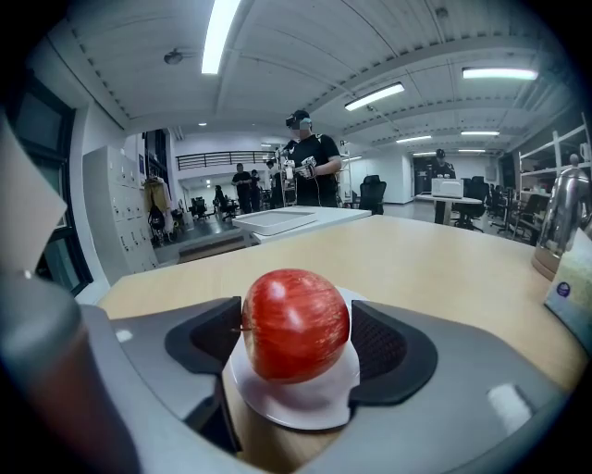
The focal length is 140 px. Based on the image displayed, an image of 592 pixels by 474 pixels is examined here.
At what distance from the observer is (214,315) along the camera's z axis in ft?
0.206

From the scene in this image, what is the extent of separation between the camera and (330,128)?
363.1 cm

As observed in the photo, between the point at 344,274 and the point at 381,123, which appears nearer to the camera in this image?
the point at 344,274

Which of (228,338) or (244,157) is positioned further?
(244,157)

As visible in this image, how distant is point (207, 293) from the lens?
19.9 centimetres

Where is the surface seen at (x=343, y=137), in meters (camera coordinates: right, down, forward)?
(1.581, -3.132, 4.037)

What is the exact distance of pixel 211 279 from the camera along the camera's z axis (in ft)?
0.792

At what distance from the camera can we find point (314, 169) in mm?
1001

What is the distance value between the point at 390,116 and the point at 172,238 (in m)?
6.083

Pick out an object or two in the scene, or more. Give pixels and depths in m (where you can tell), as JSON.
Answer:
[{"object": "small white plate", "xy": [296, 408]}, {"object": "red apple", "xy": [294, 325], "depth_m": 0.066}]

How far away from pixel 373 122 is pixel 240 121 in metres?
3.532

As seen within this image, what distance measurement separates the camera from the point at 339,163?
1059 mm

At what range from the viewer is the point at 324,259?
270 mm

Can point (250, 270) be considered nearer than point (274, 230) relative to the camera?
Yes

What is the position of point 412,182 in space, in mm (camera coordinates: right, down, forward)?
(4806, -2003, 4658)

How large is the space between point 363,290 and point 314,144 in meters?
1.229

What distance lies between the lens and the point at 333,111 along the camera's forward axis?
9.087ft

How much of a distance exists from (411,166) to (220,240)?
7.073m
